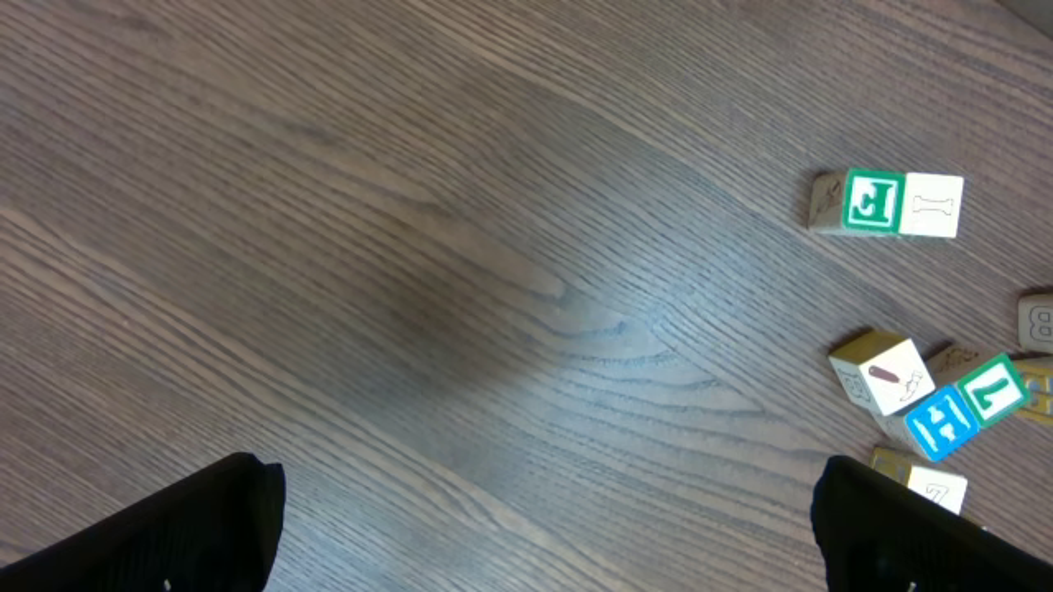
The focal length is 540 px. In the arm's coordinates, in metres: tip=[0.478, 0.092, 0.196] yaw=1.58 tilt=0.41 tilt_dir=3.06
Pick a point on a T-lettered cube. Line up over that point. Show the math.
T-lettered cube: pixel (879, 364)
Going straight down, the gripper lands at: (512, 342)
Error right in the picture ≈ 0.186 m
Error up in the picture ≈ -0.006 m
Picture right, in the arm's axes = (cos(yaw), sin(yaw)) = (cos(1.58), sin(1.58)) = (-0.009, 1.000)
Picture up, in the arm's axes = (-sin(yaw), cos(yaw)) = (-1.000, -0.009)
Move = error right × picture right + error up × picture up = 0.186 × (-0.009, 1.000) + (-0.006) × (-1.000, -0.009) = (0.004, 0.186) m
Target = tip + move = (0.478, 0.092) + (0.004, 0.186) = (0.482, 0.278) m
Distance to move = √(0.004² + 0.186²) = 0.186 m
Already lined up (within 0.02 m)? 0.186 ≥ 0.02, so no
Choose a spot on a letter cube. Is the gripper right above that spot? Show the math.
Letter cube: pixel (867, 203)
Going straight down, the gripper lands at: (512, 342)
Error right in the picture ≈ 0.175 m
Error up in the picture ≈ 0.075 m
Picture right, in the arm's axes = (cos(yaw), sin(yaw)) = (cos(1.58), sin(1.58)) = (-0.009, 1.000)
Picture up, in the arm's axes = (-sin(yaw), cos(yaw)) = (-1.000, -0.009)
Move = error right × picture right + error up × picture up = 0.175 × (-0.009, 1.000) + 0.075 × (-1.000, -0.009) = (-0.077, 0.174) m
Target = tip + move = (0.478, 0.092) + (-0.077, 0.174) = (0.401, 0.266) m
Distance to move = √((-0.077)² + 0.174²) = 0.190 m
Lined up (within 0.02 m)? 0.190 ≥ 0.02, so no
